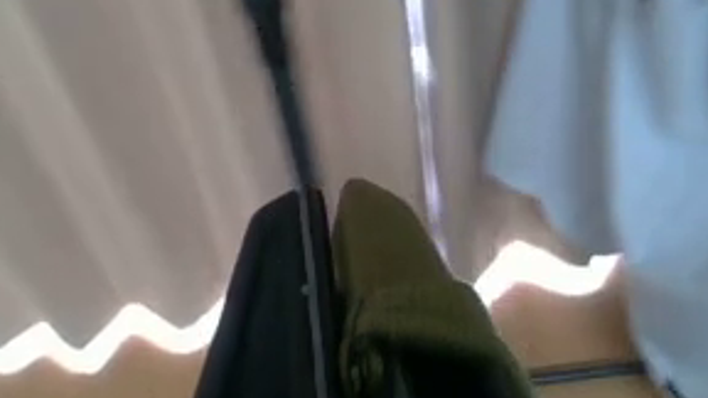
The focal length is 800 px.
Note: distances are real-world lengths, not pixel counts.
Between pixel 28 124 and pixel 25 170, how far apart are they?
8.0cm

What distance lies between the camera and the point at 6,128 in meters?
0.854

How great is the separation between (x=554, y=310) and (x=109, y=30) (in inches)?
29.35

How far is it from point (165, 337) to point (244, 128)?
1.655ft

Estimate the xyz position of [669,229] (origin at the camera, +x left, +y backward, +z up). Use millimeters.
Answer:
(-265, -707, -27)

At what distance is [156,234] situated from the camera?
102.8 cm

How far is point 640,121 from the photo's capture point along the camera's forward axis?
0.695 meters

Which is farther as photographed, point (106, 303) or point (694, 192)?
point (106, 303)

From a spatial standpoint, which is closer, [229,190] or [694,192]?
[694,192]

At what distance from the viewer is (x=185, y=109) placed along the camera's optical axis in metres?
0.861

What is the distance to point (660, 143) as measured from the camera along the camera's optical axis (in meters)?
0.689

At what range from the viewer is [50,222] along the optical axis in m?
0.984

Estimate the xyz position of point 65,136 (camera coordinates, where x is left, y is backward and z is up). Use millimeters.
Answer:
(327, -876, 71)

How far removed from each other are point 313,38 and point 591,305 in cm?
61.7

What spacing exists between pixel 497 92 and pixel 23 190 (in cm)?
56.5

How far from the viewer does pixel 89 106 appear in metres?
0.846

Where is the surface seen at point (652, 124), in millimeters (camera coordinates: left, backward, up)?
(-242, -690, 61)

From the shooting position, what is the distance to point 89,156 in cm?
90.4

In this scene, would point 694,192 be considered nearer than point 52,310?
Yes

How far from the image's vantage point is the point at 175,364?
123.1 cm

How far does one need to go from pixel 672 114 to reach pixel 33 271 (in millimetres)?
813
